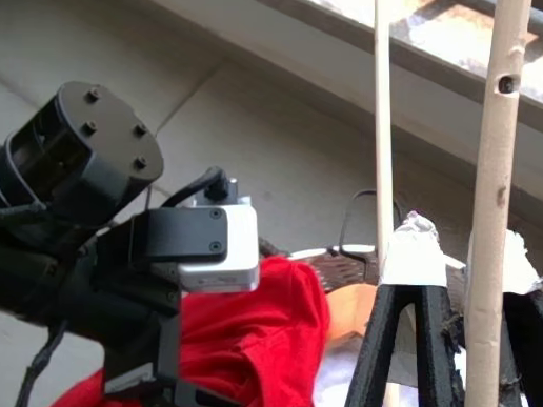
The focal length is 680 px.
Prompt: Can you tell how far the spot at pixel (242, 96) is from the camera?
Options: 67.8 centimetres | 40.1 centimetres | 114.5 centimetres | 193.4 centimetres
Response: 114.5 centimetres

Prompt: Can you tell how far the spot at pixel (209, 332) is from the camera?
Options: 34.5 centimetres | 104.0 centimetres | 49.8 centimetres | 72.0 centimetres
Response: 49.8 centimetres

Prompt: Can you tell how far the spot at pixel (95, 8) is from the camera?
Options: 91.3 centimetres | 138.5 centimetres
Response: 138.5 centimetres

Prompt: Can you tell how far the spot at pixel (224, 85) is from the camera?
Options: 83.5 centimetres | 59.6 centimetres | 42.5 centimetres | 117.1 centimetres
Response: 117.1 centimetres

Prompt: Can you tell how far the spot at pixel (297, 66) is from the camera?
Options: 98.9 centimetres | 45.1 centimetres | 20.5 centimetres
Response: 98.9 centimetres

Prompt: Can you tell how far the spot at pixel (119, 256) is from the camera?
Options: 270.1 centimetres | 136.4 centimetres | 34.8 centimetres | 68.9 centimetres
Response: 34.8 centimetres

